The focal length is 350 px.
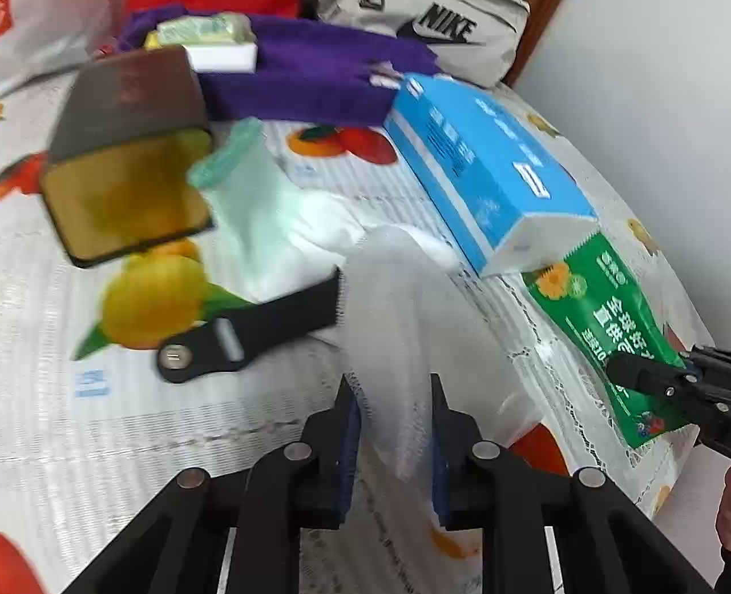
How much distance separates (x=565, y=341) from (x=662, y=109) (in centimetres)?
55.3

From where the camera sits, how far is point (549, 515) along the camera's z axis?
0.200ft

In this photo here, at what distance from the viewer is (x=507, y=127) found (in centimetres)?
20.6

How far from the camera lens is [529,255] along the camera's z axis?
0.643 ft

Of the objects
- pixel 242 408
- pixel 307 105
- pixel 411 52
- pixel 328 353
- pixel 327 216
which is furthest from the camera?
pixel 411 52

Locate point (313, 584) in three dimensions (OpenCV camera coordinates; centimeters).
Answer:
(-2.0, 10.0, 9.1)

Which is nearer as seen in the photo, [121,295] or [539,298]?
[121,295]

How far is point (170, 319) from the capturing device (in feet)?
0.436

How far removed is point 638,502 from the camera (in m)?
0.136

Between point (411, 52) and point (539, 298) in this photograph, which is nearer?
point (539, 298)

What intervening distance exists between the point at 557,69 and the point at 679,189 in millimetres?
353

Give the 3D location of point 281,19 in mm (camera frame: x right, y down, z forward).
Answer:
(-106, -327, 311)

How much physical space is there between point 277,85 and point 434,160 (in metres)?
0.125

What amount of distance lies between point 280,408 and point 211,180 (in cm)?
9.0

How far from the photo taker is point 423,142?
22.4cm

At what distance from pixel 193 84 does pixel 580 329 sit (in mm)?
246

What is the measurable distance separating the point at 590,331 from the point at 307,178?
0.626ft

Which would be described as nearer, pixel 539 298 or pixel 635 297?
pixel 635 297

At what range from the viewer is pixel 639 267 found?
28.9 centimetres

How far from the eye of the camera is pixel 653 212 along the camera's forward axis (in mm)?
454

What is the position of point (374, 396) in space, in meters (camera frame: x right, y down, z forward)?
(0.003, 0.032, 0.109)

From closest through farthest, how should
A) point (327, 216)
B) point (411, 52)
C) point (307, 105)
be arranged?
point (327, 216) → point (307, 105) → point (411, 52)

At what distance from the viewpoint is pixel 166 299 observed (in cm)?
13.7
